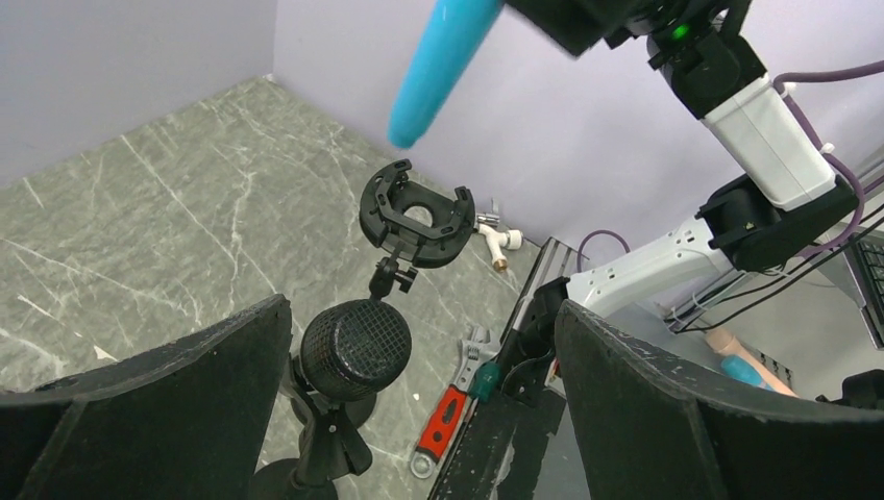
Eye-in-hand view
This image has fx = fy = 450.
| distance from fingertips to the blue handle at (438,63) | 18 centimeters |
| the black microphone at (354,349) L/R | left |
